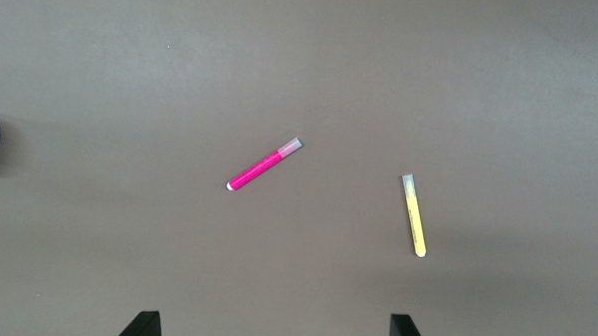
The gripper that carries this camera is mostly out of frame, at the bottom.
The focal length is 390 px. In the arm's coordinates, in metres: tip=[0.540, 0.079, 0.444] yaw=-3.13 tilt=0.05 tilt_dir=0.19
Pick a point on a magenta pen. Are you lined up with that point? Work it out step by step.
Magenta pen: pixel (264, 164)
Where the gripper would land: (308, 183)
Error right in the picture ≈ -0.066 m
Error up in the picture ≈ 0.031 m
Picture right, in the arm's axes = (cos(yaw), sin(yaw)) = (cos(-3.13), sin(-3.13)) = (-1.000, -0.012)
Picture up, in the arm's axes = (-sin(yaw), cos(yaw)) = (0.012, -1.000)
Move = error right * picture right + error up * picture up = -0.066 * (-1.000, -0.012) + 0.031 * (0.012, -1.000) = (0.066, -0.030) m
Goal = tip + move = (0.540, 0.079) + (0.066, -0.030) = (0.606, 0.049) m
Distance to move = sqrt(0.066^2 + (-0.030)^2) = 0.072 m
Lined up (within 0.02 m)? 0.072 >= 0.02, so no
